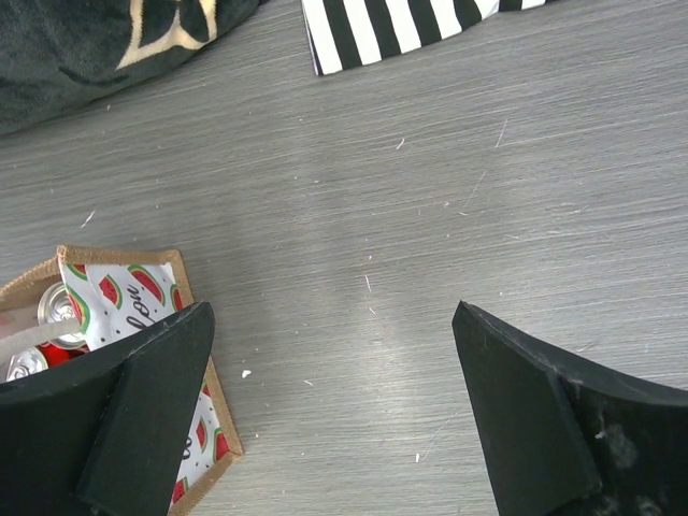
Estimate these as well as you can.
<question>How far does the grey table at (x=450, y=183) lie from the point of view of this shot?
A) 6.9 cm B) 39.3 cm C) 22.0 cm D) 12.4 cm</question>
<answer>B)</answer>
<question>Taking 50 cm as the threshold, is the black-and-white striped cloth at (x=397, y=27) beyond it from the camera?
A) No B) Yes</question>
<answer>A)</answer>
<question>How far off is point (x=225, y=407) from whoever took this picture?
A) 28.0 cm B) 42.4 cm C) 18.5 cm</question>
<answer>B)</answer>
